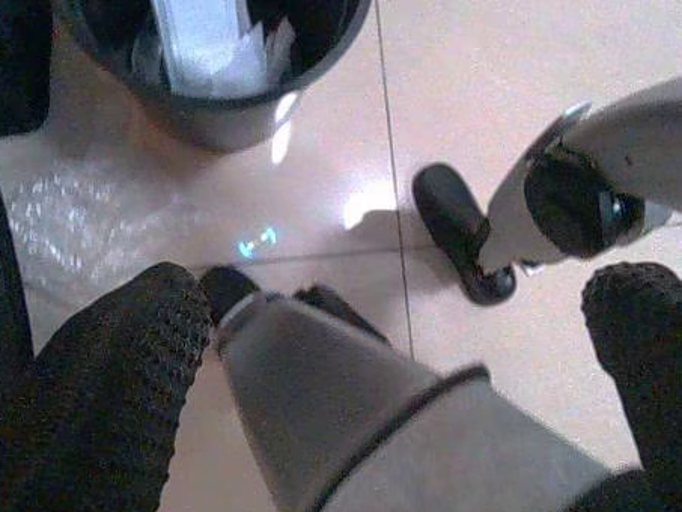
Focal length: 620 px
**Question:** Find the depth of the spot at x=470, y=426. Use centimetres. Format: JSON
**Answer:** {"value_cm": 16.1}

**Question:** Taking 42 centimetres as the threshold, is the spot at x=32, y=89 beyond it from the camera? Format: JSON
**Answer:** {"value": true}

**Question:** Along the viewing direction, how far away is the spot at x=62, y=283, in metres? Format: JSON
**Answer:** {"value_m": 0.614}

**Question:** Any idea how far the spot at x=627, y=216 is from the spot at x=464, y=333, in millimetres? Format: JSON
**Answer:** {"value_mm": 348}

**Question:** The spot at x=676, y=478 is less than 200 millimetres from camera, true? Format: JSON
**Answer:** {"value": true}

